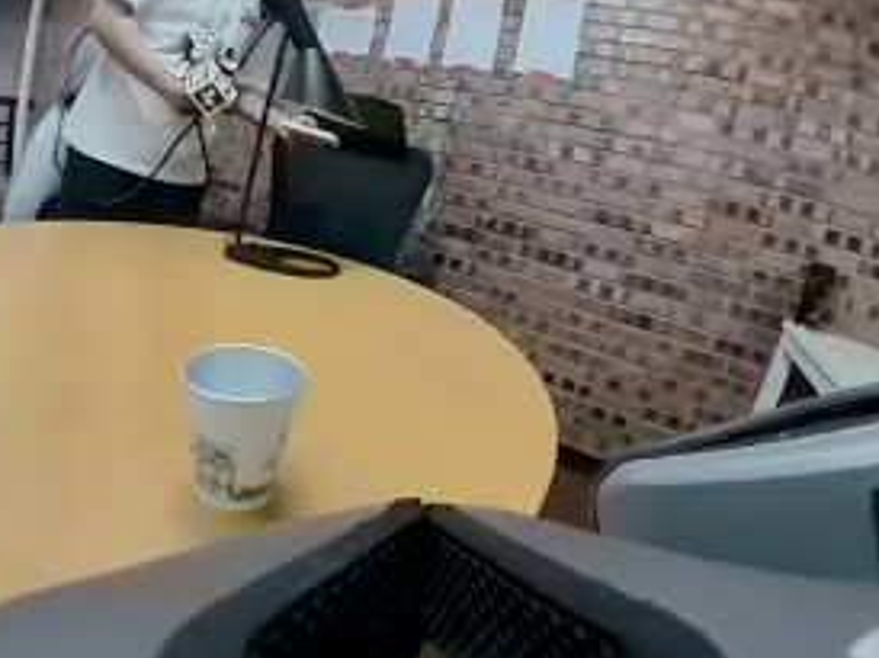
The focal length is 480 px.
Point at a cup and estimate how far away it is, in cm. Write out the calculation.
Position in the image: (242, 422)
Edges: (190, 428), (290, 428)
Apparent span = 290 - 190 = 100 px
Actual span ~ 6.0 cm
Distance from the camera = focal length * actual span / apparent span = 480 * 6.0 / 100 = 28.8 cm
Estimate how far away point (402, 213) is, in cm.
145.4
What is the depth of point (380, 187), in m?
1.459
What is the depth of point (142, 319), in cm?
52.0
